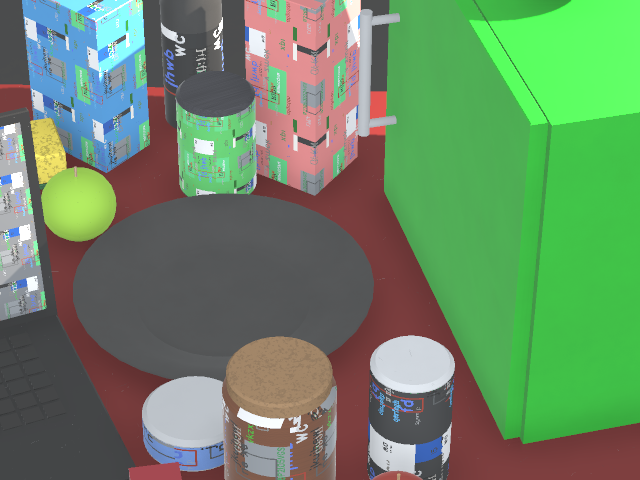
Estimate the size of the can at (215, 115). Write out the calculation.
Real span: about 11.5 cm
Edge pixels: (214, 71), (219, 193)
Apparent span = sqrt((219 - 214)^2 + (193 - 71)^2) = 122 px
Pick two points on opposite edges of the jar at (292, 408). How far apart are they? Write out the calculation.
Real span: about 8.7 cm
Edge pixels: (222, 408), (336, 408)
Apparent span = 336 - 222 = 114 px
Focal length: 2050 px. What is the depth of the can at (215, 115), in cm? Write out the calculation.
Distance = focal length * real span / apparent span = 2050 * 11.5 / 122 = 193.2 cm
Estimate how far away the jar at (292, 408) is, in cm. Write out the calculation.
Distance = focal length * real span / apparent span = 2050 * 8.7 / 114 = 156.4 cm
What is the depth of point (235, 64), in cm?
355.3
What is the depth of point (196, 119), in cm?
188.7
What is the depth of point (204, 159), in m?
1.912
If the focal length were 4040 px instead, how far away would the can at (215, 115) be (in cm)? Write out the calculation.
Distance = focal length * real span / apparent span = 4040 * 11.5 / 122 = 380.8 cm
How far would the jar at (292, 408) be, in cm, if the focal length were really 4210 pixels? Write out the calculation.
Distance = focal length * real span / apparent span = 4210 * 8.7 / 114 = 321.3 cm
